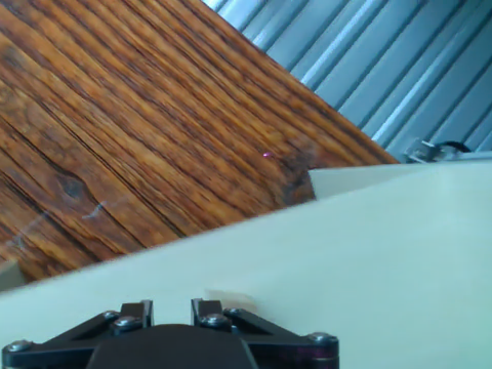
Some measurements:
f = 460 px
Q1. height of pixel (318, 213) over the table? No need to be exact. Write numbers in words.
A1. Twenty-five centimetres

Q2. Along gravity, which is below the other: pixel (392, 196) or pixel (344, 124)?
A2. Pixel (344, 124)

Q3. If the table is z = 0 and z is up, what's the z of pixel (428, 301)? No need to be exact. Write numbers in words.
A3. Twenty-six centimetres

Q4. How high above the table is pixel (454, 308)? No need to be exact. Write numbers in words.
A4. Twenty-six centimetres

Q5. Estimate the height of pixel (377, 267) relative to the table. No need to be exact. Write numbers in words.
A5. Twenty-six centimetres

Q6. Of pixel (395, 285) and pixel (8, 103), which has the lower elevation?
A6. Pixel (8, 103)

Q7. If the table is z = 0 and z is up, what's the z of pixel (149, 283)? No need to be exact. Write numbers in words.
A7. Twenty-five centimetres

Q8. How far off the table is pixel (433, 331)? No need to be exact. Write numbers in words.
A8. Twenty-six centimetres

